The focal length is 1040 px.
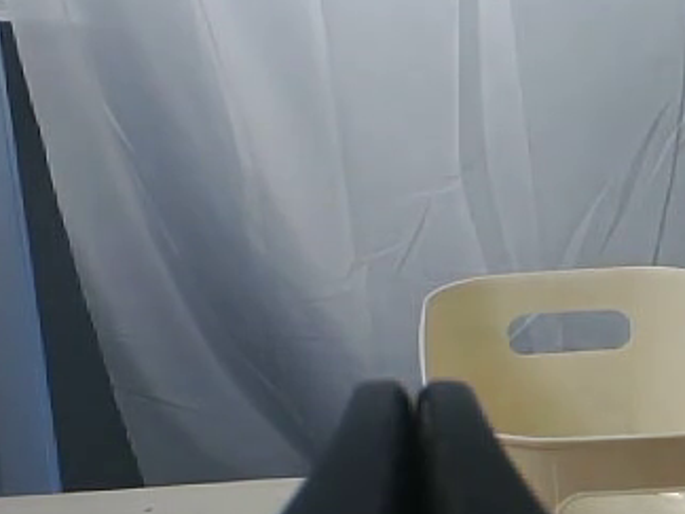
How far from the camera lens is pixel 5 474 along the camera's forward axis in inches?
46.22

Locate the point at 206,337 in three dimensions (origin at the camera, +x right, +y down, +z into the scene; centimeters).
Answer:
(-12.5, 7.3, 97.5)

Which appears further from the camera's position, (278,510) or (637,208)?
(637,208)

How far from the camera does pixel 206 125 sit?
2.872 ft

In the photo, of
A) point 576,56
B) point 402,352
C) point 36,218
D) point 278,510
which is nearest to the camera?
point 278,510

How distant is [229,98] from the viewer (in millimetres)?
857

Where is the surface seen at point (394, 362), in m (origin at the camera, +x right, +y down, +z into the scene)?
(0.044, 0.089, 0.886)

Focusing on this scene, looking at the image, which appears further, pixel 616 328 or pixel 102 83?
pixel 102 83

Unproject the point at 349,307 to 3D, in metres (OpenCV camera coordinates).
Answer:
(0.006, 0.042, 0.881)

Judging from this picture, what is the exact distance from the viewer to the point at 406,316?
872 millimetres

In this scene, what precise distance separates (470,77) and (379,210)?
134 mm

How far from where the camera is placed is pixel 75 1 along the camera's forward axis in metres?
0.885

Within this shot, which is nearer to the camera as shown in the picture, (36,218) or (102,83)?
(102,83)

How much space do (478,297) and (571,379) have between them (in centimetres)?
7.9

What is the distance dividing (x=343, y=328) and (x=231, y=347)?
0.423 ft

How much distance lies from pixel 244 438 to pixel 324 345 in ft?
0.548

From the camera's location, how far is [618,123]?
79.8 cm

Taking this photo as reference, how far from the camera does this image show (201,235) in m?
0.922

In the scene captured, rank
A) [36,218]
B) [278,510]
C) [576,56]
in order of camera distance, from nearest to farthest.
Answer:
[278,510], [576,56], [36,218]

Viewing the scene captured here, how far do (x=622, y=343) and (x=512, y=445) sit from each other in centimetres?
33.0

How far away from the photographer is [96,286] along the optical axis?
0.985 m

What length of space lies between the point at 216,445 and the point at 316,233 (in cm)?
27.1

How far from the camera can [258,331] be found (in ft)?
3.053
